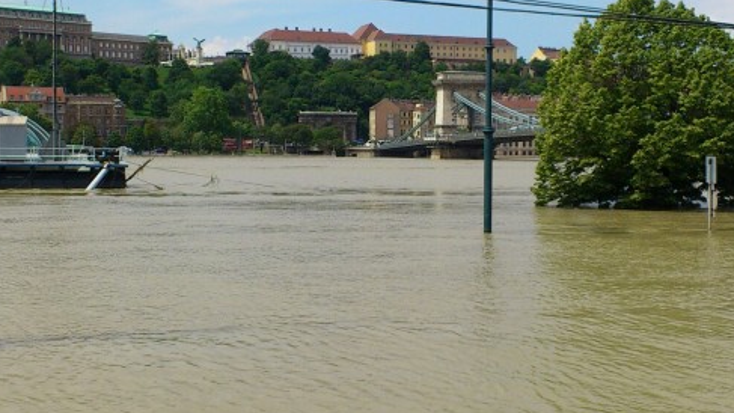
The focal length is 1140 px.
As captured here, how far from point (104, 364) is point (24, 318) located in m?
3.44

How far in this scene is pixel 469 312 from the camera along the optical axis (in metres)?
15.1

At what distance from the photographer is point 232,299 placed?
16541 mm

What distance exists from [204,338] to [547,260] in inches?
401

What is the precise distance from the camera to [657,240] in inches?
1048

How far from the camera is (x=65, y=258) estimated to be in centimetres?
2241

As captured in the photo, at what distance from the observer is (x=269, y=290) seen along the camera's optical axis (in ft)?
57.6

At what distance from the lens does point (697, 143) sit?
121ft

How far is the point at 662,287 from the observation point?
1768 cm

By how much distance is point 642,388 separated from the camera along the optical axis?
10.4 metres

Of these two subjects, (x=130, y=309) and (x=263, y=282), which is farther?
(x=263, y=282)

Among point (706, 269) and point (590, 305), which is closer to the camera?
point (590, 305)

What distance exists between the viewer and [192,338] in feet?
43.3

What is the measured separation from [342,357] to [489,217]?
1542 centimetres

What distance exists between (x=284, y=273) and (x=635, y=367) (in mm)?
9546

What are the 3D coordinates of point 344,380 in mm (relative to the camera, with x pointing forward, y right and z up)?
(10861, -212, -1653)

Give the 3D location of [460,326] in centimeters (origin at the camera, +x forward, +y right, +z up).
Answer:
(1393, 115, -147)

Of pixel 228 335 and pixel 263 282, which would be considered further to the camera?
pixel 263 282

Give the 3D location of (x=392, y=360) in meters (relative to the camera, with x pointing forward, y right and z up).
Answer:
(11.82, 0.27, -1.60)

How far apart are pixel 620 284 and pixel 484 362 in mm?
7076

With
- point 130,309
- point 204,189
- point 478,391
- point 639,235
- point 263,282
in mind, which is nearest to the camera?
point 478,391

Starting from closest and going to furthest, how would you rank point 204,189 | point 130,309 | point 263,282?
1. point 130,309
2. point 263,282
3. point 204,189

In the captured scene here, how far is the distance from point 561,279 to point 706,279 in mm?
2408
